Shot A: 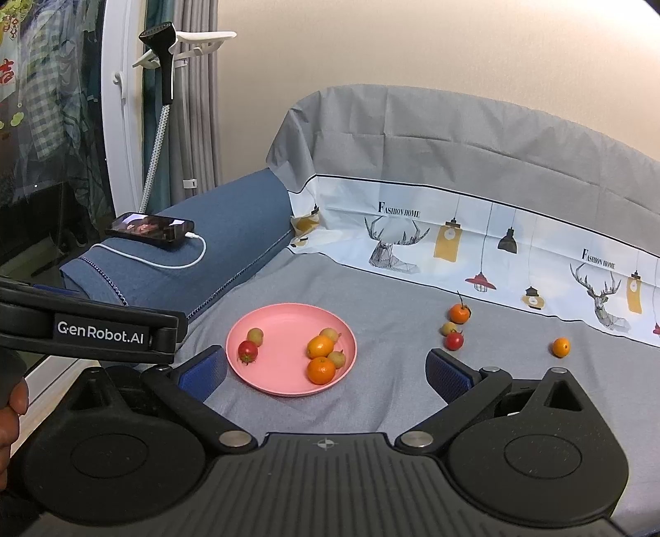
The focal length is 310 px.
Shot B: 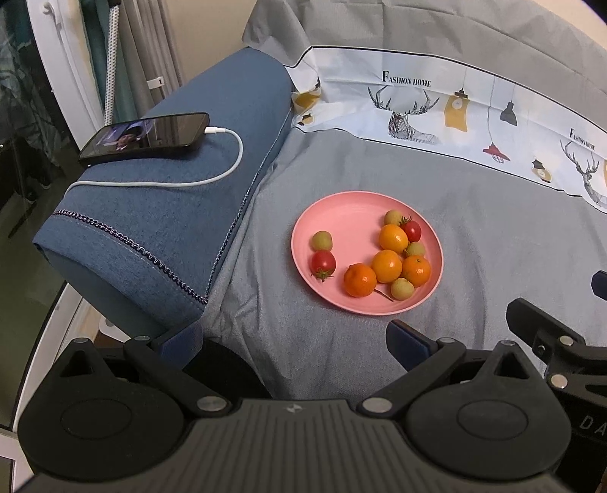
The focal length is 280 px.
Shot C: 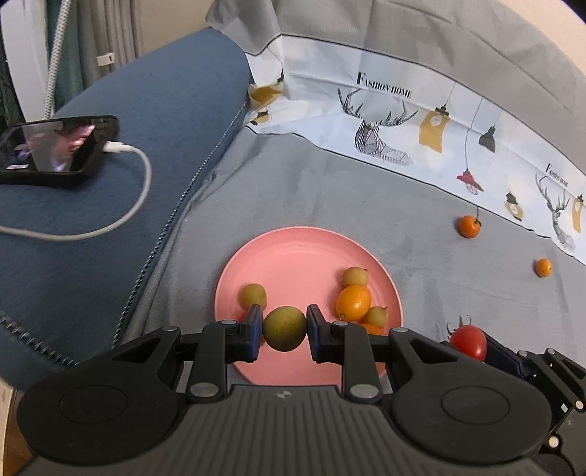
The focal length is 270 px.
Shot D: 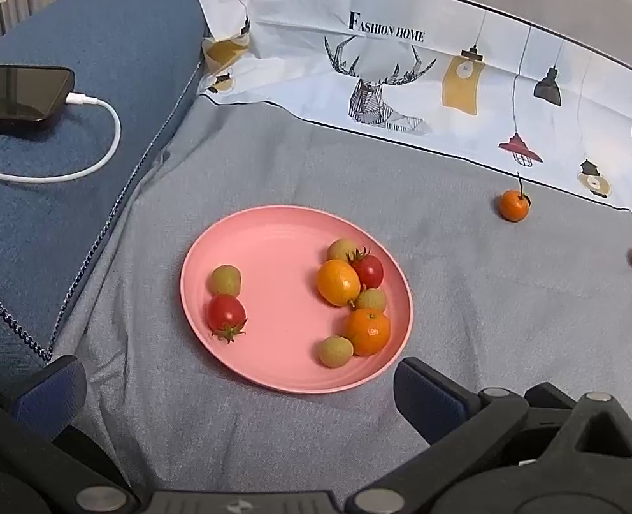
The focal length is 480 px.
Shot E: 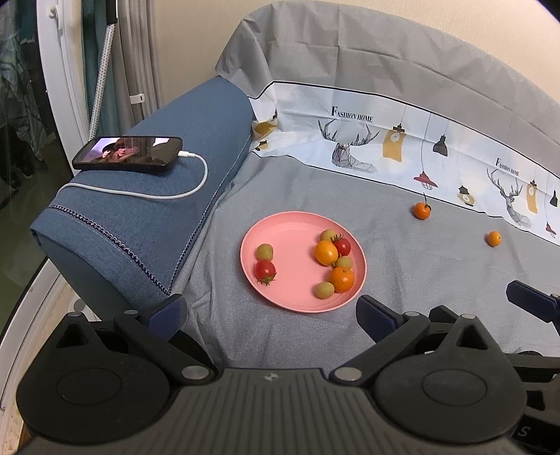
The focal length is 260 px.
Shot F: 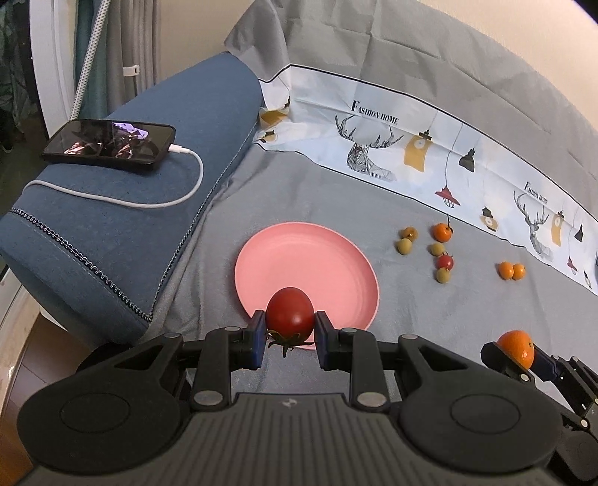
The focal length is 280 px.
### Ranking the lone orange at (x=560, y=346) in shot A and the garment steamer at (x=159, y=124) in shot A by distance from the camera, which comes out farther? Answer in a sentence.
The garment steamer is deeper.

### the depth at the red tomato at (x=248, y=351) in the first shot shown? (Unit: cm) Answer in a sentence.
The camera is 43.4 cm from the red tomato at (x=248, y=351) in the first shot shown.

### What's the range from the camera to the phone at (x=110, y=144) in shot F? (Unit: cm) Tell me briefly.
About 23.8 cm.

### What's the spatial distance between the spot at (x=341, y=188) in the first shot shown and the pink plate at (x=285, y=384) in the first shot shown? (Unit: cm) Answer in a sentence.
I get 55.8 cm.

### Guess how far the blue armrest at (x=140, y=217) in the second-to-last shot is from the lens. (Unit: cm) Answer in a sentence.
The blue armrest at (x=140, y=217) in the second-to-last shot sits about 27.2 cm away.

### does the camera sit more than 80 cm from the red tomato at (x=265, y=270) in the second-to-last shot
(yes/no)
No

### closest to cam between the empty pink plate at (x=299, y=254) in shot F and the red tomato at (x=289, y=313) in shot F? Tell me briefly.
Going with the red tomato.

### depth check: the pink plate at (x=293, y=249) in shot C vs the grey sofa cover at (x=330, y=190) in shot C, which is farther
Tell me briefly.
Farther: the grey sofa cover

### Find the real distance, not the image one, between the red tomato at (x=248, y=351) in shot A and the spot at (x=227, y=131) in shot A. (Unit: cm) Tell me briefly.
Estimated: 99.3 cm.

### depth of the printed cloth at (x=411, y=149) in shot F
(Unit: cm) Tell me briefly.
64.7 cm.

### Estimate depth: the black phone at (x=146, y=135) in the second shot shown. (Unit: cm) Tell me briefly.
About 26.7 cm from the camera.

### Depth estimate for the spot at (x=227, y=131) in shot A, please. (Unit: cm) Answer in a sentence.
It's 109.2 cm away.

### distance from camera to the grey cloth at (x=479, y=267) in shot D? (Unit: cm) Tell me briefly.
Somewhere near 49.3 cm.

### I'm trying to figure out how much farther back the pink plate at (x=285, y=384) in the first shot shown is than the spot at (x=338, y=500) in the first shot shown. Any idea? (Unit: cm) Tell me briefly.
Estimated 37.2 cm.

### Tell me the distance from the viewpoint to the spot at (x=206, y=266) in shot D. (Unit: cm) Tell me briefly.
Approximately 40.5 cm.

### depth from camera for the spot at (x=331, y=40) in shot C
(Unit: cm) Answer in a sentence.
I'd say 43.1 cm.

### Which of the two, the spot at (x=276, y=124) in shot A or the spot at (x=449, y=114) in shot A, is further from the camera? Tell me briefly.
The spot at (x=276, y=124) in shot A, by depth.

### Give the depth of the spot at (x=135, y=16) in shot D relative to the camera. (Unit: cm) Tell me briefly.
45.3 cm.

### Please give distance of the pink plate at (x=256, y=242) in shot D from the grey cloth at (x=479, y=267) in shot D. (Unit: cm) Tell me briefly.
Somewhere around 24.0 cm.

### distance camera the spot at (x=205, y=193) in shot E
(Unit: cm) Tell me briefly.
Looks like 41.9 cm.

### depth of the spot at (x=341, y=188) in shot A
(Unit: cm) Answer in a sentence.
It's roughly 80.4 cm from the lens.

